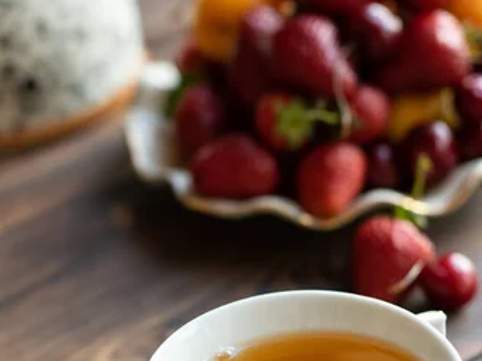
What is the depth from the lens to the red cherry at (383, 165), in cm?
88.7
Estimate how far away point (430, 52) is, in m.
0.882
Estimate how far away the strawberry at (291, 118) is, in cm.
88.0
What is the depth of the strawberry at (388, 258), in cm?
82.7
